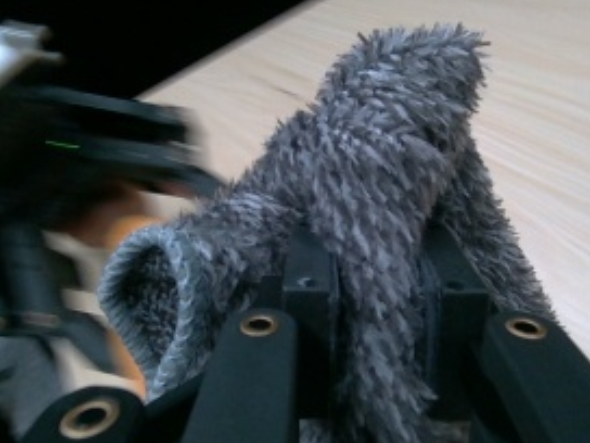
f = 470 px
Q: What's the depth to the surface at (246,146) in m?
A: 0.408
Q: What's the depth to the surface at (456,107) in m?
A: 0.086
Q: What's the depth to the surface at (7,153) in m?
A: 0.197
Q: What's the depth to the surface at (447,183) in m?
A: 0.091
